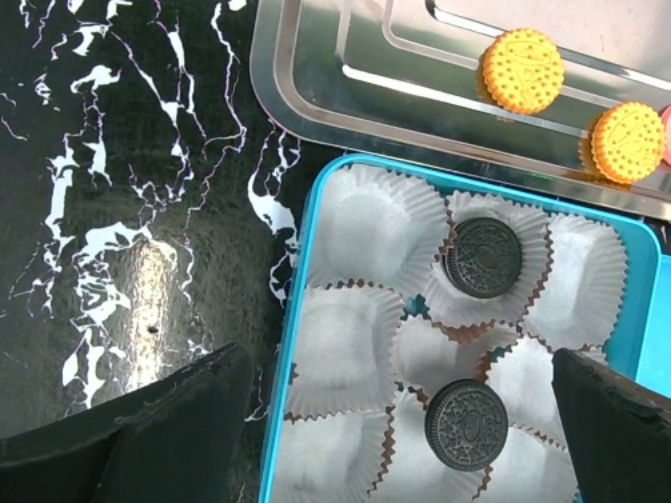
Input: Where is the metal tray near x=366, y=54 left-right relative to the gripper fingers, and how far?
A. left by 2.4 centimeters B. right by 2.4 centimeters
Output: A
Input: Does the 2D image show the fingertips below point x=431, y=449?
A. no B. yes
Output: A
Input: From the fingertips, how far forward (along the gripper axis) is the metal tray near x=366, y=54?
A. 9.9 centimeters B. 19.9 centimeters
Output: B
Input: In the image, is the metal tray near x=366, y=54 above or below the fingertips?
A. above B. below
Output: A
